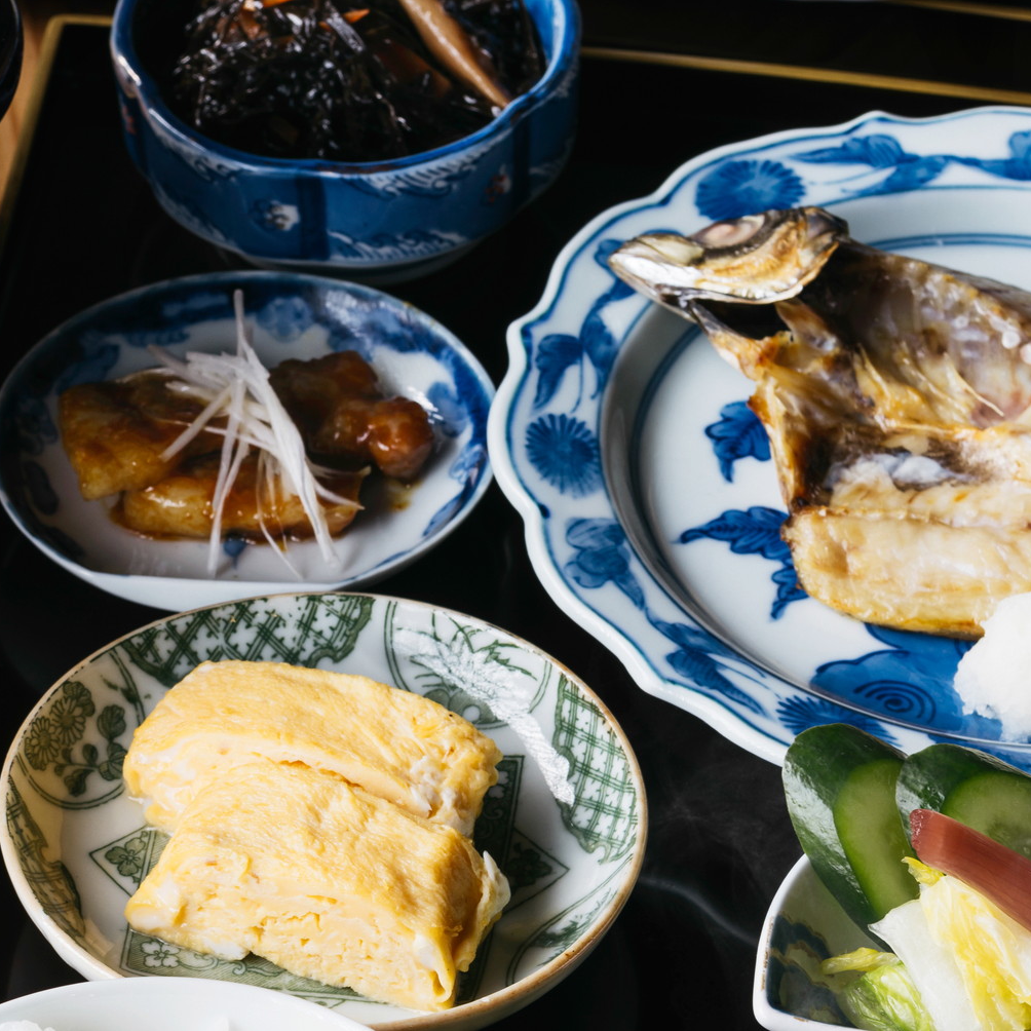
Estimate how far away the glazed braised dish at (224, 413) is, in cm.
96.9
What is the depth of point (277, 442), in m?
0.972
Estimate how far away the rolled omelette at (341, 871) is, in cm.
85.4
